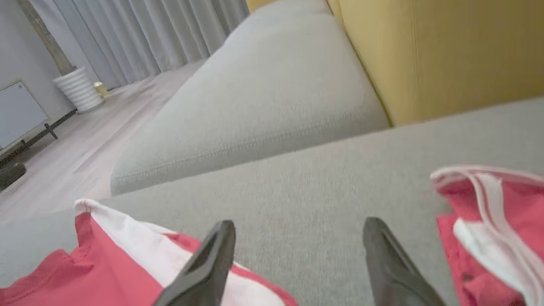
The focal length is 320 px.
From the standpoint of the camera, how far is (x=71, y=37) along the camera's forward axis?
3.769 meters

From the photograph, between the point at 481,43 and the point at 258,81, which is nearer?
the point at 481,43

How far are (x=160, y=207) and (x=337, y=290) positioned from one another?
249 mm

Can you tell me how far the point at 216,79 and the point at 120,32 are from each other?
3.456 metres

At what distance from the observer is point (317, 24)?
1.190 m

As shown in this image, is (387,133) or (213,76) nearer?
(387,133)

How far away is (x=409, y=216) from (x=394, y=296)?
17.1 cm

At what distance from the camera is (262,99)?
25.35 inches

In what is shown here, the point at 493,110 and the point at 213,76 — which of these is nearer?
the point at 493,110

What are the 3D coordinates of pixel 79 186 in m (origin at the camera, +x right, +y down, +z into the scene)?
(-0.967, 0.172, 1.650)

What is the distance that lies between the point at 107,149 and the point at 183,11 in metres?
2.178

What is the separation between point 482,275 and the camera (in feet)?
0.474

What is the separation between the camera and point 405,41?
1.472 ft

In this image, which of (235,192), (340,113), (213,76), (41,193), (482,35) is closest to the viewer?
(235,192)

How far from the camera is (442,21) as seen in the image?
1.329 feet

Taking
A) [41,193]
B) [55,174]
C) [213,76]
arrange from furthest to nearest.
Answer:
[55,174]
[41,193]
[213,76]

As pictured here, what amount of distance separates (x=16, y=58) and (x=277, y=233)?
11.883 ft

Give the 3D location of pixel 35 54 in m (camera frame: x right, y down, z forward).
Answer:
(-2.168, -0.896, 3.179)

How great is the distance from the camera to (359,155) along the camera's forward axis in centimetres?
33.5

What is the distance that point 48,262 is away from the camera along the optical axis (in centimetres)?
28.5

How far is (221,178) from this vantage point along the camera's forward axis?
0.390 metres

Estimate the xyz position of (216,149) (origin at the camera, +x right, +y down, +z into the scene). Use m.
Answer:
(-0.099, -0.006, 0.587)

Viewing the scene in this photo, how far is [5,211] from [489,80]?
214.5 centimetres
